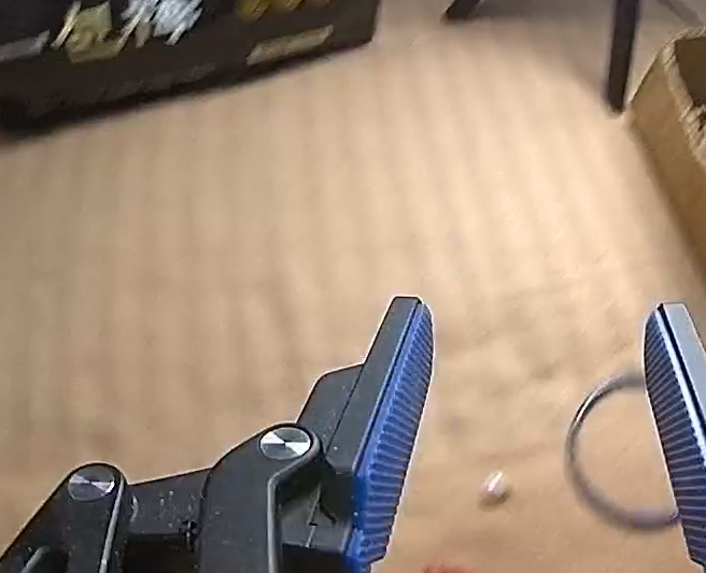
Check the photo: how much farther is the spot at pixel x=584, y=157 than the tan quilted blanket at x=102, y=290?

Around 4.6 centimeters.

What distance is the spot at pixel x=141, y=383 from the camera at?

Around 28.3 centimeters.

From the camera's point of view, is the spot at pixel x=625, y=33 more than 20 centimeters away? Yes or no?

Yes.

What's the distance between the tan quilted blanket at x=102, y=290 and the spot at pixel x=469, y=512?

Around 19.0 centimeters.

Is the spot at pixel x=469, y=512 nearer than 10 centimeters to the camera or not? Yes or no?

No.

